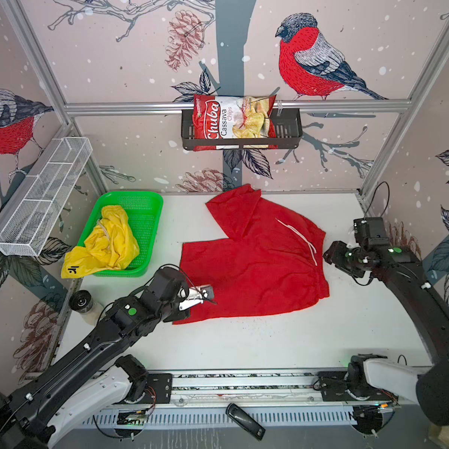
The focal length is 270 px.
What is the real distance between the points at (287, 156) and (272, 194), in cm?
18.1
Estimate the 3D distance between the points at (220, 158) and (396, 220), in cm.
74.0
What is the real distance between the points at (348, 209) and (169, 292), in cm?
90.7
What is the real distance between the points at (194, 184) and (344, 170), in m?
0.67
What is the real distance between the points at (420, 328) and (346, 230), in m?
0.61
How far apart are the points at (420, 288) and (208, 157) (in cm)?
85.9
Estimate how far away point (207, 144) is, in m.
0.90
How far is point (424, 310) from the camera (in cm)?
46.7
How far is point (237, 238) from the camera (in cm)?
105.1
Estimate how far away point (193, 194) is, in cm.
125.3
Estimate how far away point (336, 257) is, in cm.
73.4
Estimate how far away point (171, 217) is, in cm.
114.5
